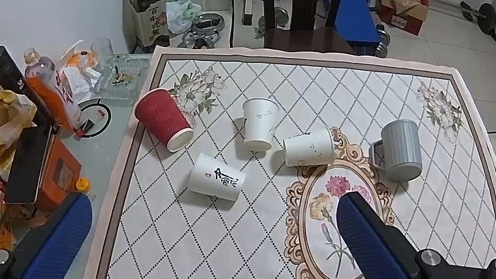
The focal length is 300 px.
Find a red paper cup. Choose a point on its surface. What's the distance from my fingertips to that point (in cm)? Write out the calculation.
Where the fingertips would meet: pixel (211, 184), depth ≈ 13.1 cm
Red paper cup: pixel (157, 110), depth ≈ 57.4 cm
Ahead = object depth − fingertip depth = 57.4 − 13.1 = 44.3 cm
Right of the fingertips ≈ -10.6 cm
Down from the fingertips ≈ -2.6 cm
Straight-line distance = √(ahead² + right² + down²) = √(44.3² + (-10.6)² + (-2.6)²) = 45.6 cm
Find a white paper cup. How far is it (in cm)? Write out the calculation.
Pixel: (214, 176)
Edges: (192, 170), (240, 189)
Size in the image = √((240 − 192)² + (189 − 170)²) = 52 px
Physical size ≈ 8.6 cm
Depth = focal length × physical size / size in the image = 300 × 8.6 / 52 = 49.6 cm
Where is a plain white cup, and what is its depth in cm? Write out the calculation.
Pixel: (259, 112)
Edges: (260, 98), (260, 151)
Size in the image = 151 − 98 = 53 px
Physical size ≈ 10.3 cm
Depth = focal length × physical size / size in the image = 300 × 10.3 / 53 = 58.3 cm
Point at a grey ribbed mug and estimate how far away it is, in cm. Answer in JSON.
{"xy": [395, 154], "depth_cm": 47.9}
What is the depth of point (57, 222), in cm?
9.3
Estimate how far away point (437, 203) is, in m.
0.461
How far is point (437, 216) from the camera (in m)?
0.443
